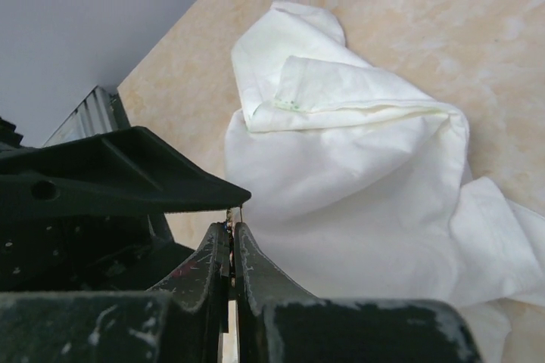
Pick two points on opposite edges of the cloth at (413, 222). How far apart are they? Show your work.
Real size ≈ 33.2 cm
Opposite edges: (238, 90), (513, 298)
Size in pixels = √((513 - 238)² + (298 - 90)²) = 345 px
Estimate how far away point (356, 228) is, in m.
0.289
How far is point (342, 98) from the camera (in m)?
0.326
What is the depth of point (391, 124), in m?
0.289
